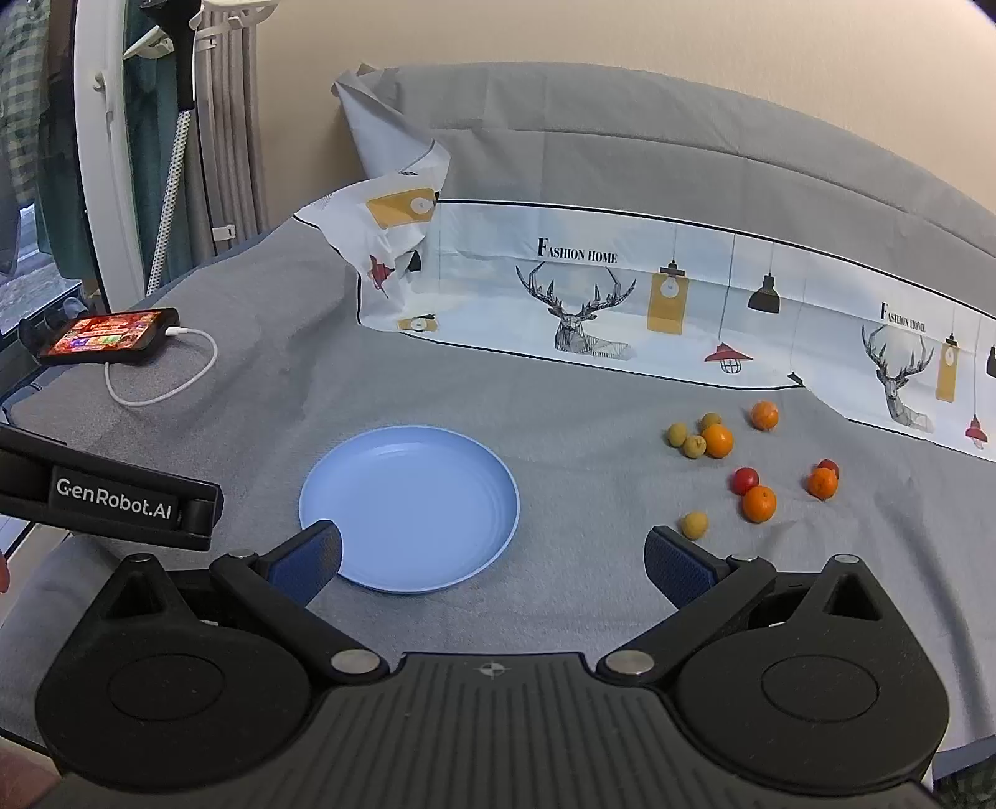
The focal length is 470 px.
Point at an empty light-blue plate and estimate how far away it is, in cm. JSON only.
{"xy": [435, 453], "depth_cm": 46.3}
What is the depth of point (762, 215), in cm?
58.2
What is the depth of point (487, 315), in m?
0.715
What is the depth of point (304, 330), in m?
0.496
